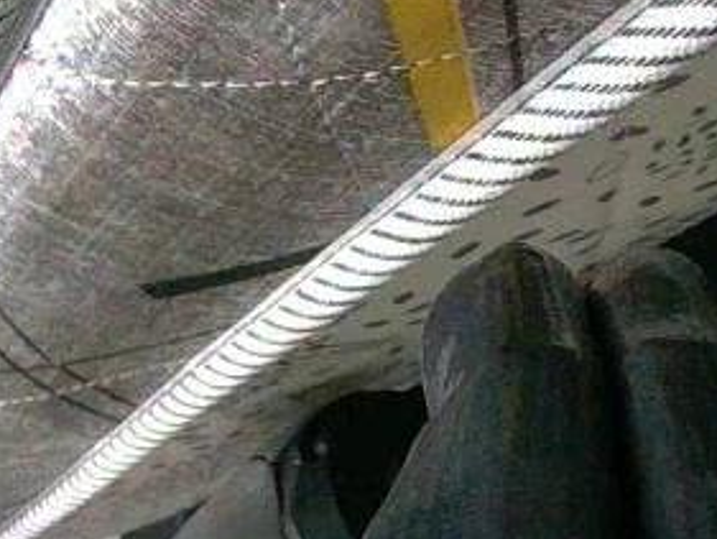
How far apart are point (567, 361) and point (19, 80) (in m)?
0.100

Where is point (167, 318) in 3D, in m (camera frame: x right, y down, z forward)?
(-0.036, 0.009, 0.205)

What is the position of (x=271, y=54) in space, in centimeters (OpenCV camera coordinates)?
(-1.1, -2.8, 13.5)

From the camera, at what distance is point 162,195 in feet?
0.541

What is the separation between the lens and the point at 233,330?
211 millimetres

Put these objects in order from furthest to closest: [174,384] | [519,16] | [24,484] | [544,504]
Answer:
[24,484] > [174,384] > [519,16] > [544,504]

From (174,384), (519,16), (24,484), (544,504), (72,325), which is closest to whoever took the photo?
(544,504)

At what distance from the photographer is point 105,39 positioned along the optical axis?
135mm

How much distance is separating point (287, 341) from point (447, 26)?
0.327 ft

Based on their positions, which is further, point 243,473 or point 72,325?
point 243,473

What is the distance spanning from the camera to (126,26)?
0.436ft

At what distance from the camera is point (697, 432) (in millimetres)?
63

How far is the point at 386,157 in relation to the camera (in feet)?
0.512

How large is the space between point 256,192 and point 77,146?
27mm

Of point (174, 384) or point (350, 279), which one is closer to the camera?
point (350, 279)

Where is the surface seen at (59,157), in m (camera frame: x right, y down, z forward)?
(-0.043, -0.016, 0.158)

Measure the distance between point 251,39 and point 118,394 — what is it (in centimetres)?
12.9

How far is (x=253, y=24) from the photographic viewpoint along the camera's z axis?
0.427ft

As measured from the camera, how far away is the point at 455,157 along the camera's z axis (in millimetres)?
156

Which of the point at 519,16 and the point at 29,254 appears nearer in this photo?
the point at 519,16

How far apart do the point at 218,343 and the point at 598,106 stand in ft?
0.339

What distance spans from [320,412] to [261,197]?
0.147 m

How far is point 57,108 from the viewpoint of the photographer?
0.487 feet
